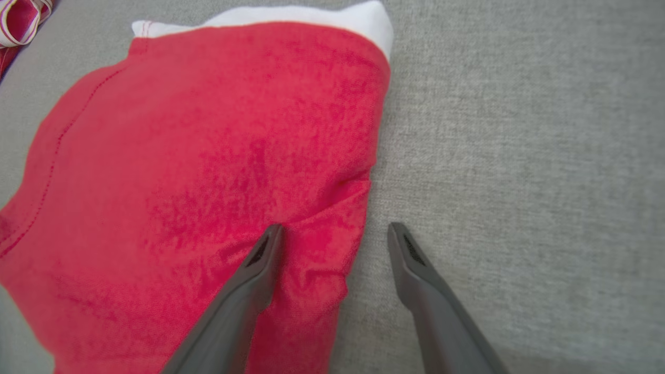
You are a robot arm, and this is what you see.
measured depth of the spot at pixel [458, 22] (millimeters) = 112
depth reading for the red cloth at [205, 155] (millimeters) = 100
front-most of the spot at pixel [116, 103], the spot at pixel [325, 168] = spot at pixel [325, 168]
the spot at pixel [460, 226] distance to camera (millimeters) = 90
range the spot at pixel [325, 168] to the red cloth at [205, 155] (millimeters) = 47
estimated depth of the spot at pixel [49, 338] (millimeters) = 126
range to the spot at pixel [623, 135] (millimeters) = 83
